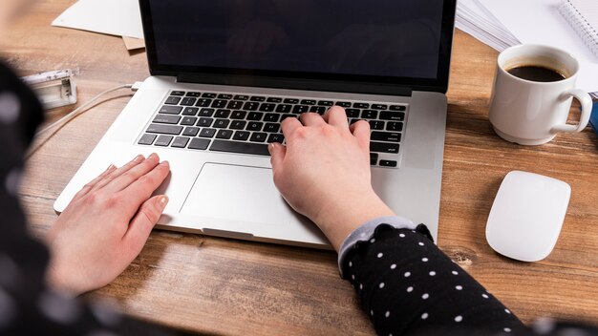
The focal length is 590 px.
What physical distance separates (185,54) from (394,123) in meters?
0.34

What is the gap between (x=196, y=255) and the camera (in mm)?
698

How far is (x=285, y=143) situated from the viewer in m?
0.81

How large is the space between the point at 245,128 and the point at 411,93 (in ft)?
0.82

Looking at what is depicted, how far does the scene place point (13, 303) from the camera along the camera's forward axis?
0.22m

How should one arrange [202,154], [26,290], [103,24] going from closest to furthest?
[26,290] → [202,154] → [103,24]

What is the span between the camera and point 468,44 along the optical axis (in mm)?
1034

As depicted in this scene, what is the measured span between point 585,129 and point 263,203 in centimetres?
47

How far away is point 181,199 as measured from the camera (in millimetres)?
747

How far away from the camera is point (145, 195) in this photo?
28.7 inches

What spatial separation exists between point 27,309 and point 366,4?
0.69 meters

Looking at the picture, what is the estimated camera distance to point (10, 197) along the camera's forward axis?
0.79 ft

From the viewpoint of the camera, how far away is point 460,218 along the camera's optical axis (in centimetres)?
72

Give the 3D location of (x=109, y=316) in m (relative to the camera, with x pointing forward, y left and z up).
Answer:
(0.25, 0.08, -0.06)

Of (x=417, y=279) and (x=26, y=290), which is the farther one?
(x=417, y=279)

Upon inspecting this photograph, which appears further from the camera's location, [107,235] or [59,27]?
[59,27]

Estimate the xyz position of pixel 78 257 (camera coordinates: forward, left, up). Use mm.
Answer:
(645, 239, -97)

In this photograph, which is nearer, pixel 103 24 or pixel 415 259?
pixel 415 259

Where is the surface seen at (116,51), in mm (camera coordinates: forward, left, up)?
(1082, 334, 214)

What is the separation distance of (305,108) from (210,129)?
0.46ft

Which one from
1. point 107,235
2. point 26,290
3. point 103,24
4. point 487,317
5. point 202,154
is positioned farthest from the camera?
point 103,24

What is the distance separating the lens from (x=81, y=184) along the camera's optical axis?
2.59 feet

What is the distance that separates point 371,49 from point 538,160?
0.28 m
